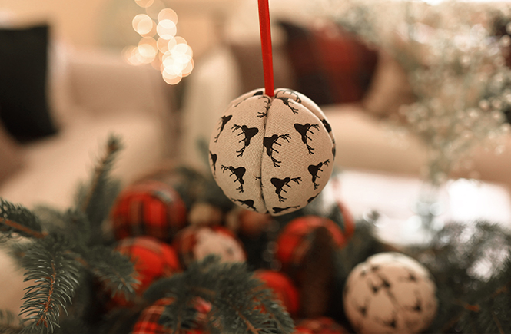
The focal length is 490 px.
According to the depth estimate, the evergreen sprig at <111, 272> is 38.1 centimeters from the camera.
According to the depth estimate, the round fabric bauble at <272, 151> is 30.8 centimeters from the camera.
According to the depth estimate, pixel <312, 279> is 48.1 centimeters from the camera.
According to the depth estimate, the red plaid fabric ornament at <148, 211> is 53.1 centimeters from the camera.
